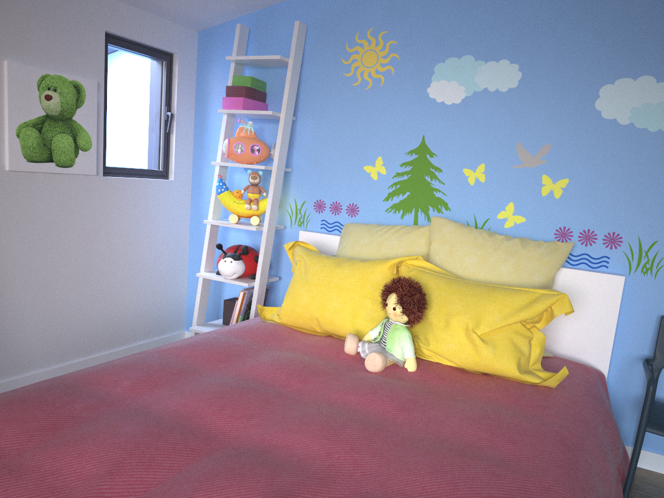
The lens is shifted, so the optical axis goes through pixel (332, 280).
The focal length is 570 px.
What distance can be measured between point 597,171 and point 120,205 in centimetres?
229

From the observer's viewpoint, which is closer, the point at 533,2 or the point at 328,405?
the point at 328,405

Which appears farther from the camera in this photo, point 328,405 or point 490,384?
point 490,384

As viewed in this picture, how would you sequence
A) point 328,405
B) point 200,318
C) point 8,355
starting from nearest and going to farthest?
point 328,405
point 8,355
point 200,318

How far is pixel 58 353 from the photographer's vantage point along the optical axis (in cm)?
280

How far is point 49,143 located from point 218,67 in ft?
3.58

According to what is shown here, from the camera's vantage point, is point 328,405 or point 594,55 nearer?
point 328,405

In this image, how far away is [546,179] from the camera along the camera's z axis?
2498 mm

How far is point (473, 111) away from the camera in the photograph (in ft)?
8.56

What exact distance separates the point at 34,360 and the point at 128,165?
43.2 inches

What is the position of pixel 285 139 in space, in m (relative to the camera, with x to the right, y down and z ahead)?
(-0.24, -0.72, 2.93)

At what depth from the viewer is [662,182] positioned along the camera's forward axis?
7.53ft

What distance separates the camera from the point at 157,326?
3371 millimetres

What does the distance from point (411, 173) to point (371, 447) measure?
66.5 inches

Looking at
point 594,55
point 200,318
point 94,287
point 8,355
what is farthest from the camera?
point 200,318

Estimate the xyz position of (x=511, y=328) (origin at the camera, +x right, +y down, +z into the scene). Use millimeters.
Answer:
(627, 167, 2001)

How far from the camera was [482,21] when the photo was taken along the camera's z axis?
8.35ft

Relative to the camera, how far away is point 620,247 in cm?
240

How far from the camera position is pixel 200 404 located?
5.05 ft

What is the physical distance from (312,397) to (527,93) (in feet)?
5.50

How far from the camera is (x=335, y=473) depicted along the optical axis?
127 centimetres

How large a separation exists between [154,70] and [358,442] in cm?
252

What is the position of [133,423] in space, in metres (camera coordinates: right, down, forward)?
(-0.48, 0.35, 1.39)
